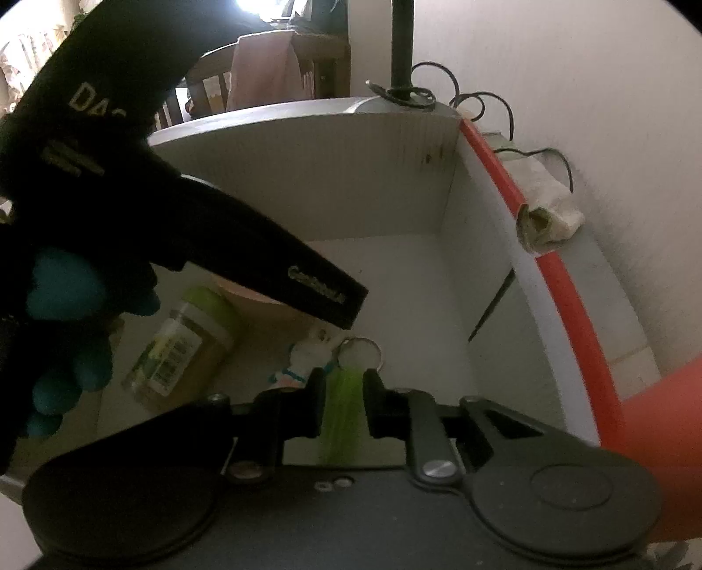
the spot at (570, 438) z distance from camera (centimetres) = 6
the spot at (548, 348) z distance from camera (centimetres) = 11
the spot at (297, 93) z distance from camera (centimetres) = 74
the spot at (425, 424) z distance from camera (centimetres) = 7
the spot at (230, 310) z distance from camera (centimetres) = 18
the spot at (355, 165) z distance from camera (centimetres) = 20
